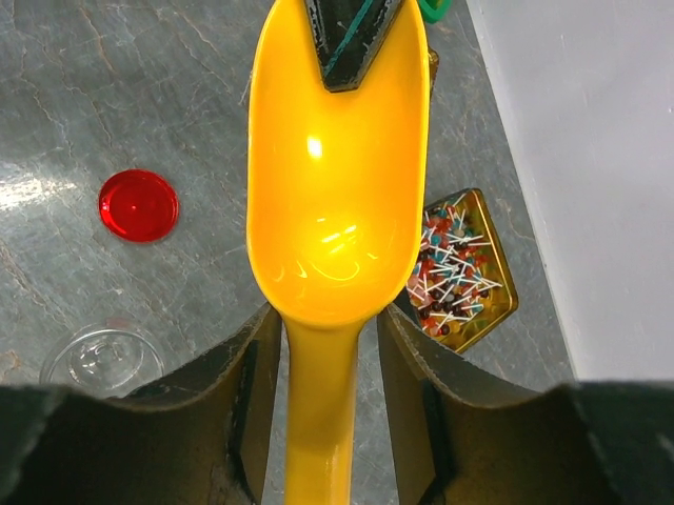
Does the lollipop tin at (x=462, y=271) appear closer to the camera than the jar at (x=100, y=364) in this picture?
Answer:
No
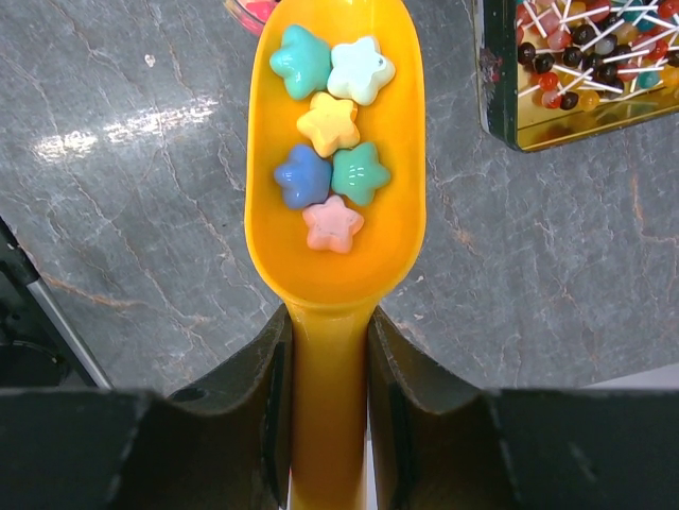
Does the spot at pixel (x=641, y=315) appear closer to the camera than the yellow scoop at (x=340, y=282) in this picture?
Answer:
No
